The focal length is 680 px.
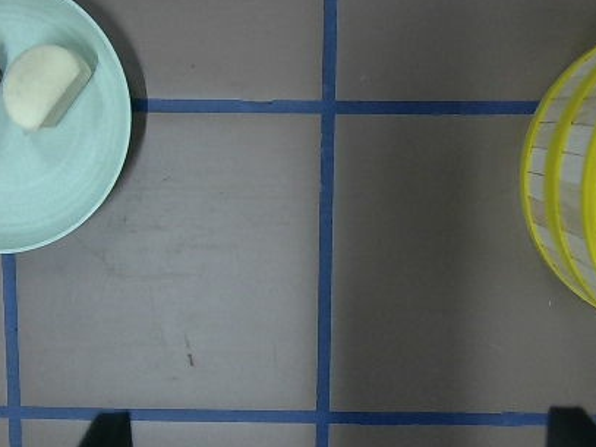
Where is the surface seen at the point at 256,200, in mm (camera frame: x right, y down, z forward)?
(-31, -18, 509)

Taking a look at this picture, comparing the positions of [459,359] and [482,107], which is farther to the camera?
[459,359]

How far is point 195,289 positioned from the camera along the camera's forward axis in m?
0.521

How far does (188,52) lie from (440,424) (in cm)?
34.3

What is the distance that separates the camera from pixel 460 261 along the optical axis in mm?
517

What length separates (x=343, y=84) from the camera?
0.495 meters

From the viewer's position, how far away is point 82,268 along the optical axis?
1.701 ft

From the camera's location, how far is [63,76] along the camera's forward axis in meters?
0.458

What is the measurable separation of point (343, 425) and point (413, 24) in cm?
31.0

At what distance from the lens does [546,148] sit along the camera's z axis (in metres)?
0.444

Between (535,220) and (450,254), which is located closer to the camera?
(535,220)

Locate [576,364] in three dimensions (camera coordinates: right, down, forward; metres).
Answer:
(0.212, 0.107, 0.529)

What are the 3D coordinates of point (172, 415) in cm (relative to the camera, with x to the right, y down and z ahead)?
(-9.8, 15.0, 53.8)

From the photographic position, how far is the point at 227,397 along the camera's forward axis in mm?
536

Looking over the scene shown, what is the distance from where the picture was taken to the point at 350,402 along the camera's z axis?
1.757ft

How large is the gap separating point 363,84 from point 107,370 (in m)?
0.295

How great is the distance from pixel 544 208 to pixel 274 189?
0.190 meters

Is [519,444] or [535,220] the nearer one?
[535,220]

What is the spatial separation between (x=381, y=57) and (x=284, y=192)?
122 millimetres

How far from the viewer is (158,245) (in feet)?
1.691

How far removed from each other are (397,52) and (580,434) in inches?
15.45
